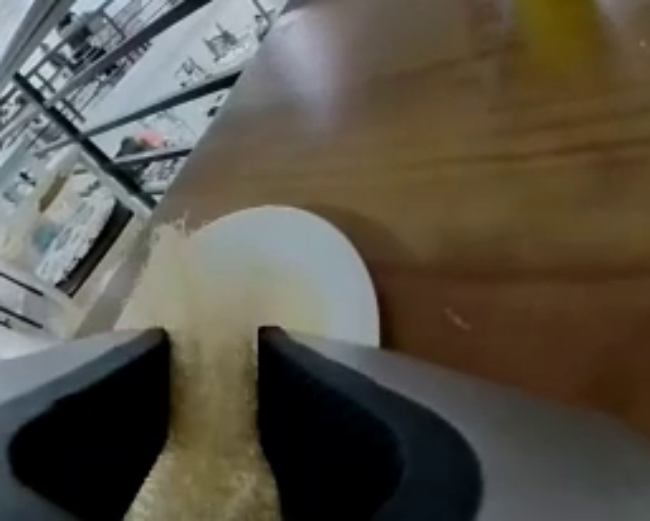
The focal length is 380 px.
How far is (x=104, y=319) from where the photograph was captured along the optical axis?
0.744 feet

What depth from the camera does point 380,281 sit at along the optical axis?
6.49 inches

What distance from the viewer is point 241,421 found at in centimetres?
11.3

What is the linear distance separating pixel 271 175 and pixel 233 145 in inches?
2.65

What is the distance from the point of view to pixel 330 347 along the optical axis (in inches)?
3.86

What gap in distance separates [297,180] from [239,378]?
138mm

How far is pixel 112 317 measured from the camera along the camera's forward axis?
8.85 inches

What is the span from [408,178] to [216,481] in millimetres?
146

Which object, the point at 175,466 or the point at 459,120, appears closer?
the point at 175,466

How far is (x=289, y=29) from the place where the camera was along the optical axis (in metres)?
0.356

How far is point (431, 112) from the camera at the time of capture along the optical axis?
19.9 cm

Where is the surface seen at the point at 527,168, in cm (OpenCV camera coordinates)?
(8.5, -3.4, 15.6)

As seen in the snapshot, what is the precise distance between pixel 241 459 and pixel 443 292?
8.9 cm

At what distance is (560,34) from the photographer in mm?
177

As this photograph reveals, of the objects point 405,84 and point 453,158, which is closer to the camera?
point 453,158

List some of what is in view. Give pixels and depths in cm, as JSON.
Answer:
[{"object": "plate", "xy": [287, 259], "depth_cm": 16.8}]

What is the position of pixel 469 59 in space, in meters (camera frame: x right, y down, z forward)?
(0.088, -0.108, 0.203)

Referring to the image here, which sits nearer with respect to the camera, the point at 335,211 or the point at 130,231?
the point at 335,211
